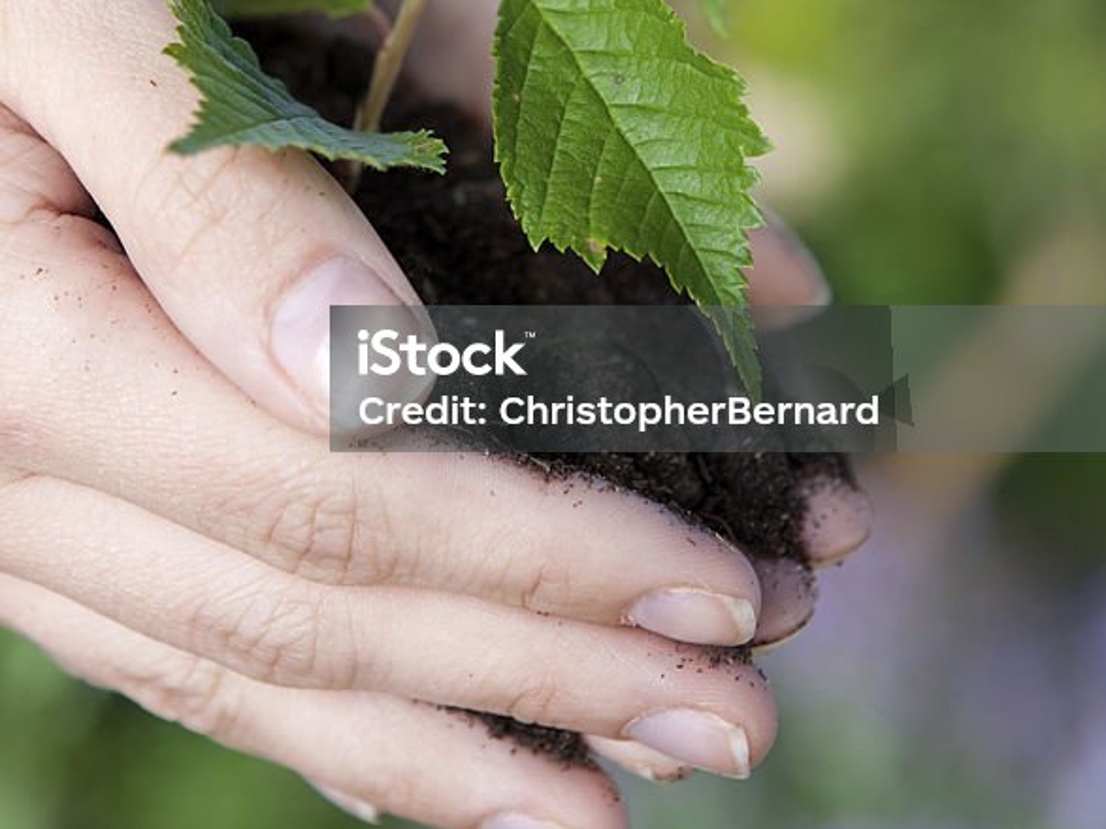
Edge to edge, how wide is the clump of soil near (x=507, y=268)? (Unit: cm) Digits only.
6.1
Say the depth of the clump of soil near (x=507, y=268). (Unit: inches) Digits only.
13.2
